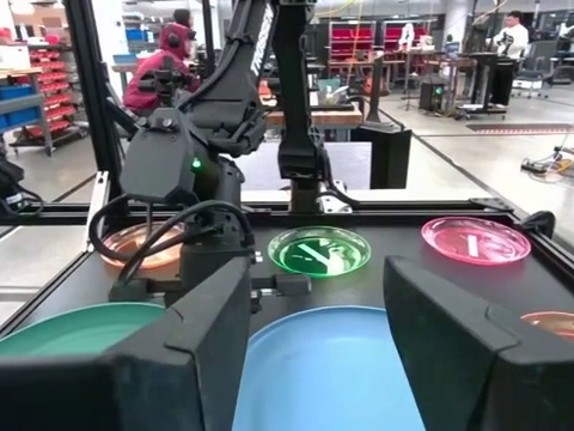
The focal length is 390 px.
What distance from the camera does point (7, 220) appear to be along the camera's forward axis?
0.717m

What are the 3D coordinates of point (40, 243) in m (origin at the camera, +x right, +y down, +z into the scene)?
(-1.507, 0.171, 2.323)

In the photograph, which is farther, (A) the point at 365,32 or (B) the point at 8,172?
(A) the point at 365,32

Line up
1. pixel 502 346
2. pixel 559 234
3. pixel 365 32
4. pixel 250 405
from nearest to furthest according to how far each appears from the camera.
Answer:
1. pixel 502 346
2. pixel 250 405
3. pixel 559 234
4. pixel 365 32

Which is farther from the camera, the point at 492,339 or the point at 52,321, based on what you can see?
the point at 52,321

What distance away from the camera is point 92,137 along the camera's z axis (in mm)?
660

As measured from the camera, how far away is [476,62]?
15.641 feet

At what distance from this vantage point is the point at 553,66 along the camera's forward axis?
15.783 ft

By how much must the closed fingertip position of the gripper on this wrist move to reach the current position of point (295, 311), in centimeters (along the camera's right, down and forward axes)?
(0.3, 10.0, 36.7)

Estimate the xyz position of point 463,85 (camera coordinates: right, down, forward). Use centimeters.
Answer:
(227.1, -167.3, 501.0)

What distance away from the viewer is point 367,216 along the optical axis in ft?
2.284

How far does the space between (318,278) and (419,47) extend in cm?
506.0

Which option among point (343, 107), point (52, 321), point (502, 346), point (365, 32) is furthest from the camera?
point (365, 32)

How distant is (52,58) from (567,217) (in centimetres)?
467.6

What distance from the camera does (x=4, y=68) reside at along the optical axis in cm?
325.3

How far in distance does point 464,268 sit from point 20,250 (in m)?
2.489

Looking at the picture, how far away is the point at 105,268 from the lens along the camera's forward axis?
0.577m

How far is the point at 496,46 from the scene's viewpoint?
15.517 feet

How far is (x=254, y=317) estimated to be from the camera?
0.467m

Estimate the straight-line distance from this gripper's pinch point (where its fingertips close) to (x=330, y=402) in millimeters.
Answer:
286

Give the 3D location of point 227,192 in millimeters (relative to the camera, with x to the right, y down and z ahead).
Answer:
(-56, -22, 368)

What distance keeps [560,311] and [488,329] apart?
51.4 centimetres

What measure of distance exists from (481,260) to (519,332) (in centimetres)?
55.5

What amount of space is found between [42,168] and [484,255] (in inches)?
149.10

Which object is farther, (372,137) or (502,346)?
(372,137)

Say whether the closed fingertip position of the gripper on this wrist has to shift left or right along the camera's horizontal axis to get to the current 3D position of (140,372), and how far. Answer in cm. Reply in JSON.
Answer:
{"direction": "left", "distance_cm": 2.4}

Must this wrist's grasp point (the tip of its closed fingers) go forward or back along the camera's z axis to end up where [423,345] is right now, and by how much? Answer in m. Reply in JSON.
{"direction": "back", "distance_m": 0.026}
